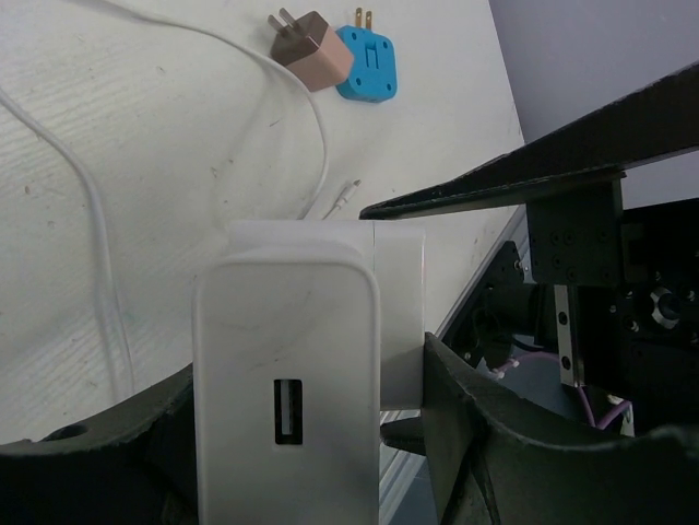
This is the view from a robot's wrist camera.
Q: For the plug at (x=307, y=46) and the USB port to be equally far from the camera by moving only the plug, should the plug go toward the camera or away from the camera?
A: Toward the camera
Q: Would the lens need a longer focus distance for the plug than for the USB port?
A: Yes
